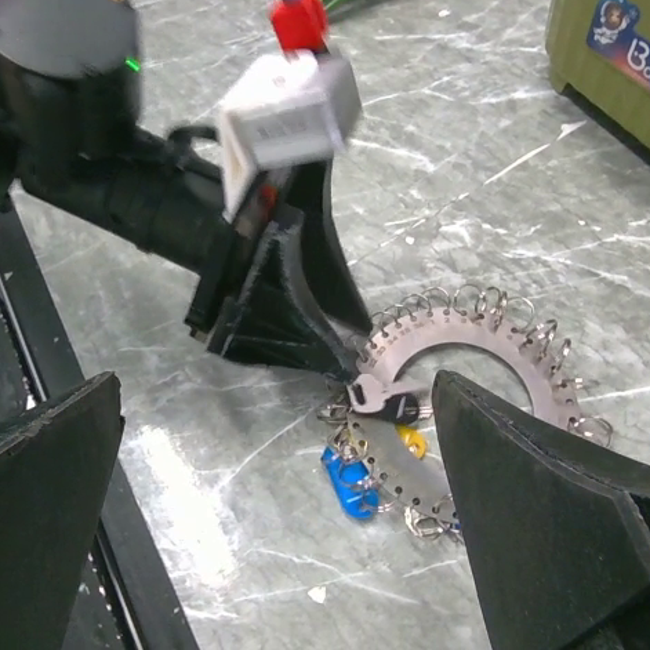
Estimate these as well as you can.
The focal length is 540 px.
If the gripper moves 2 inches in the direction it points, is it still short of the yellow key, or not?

Yes.

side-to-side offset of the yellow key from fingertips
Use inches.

Right 3.0 inches.

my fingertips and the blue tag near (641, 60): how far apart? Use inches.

13.6 inches.

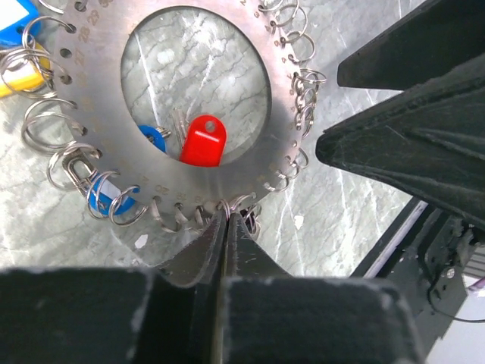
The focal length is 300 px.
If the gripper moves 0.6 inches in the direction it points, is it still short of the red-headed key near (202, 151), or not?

Yes.

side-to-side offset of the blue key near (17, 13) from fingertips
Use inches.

Left 3.4 inches.

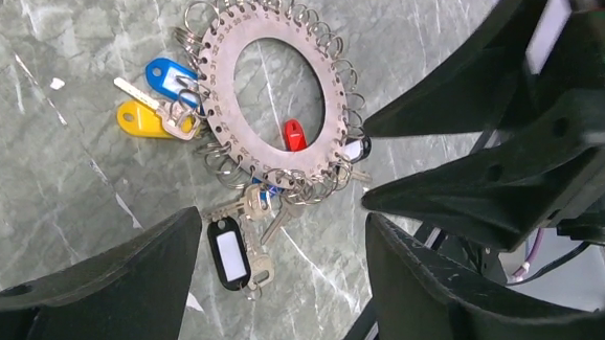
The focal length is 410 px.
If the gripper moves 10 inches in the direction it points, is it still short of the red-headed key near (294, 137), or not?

No.

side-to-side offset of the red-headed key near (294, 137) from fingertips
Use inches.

Right 0.1 inches.

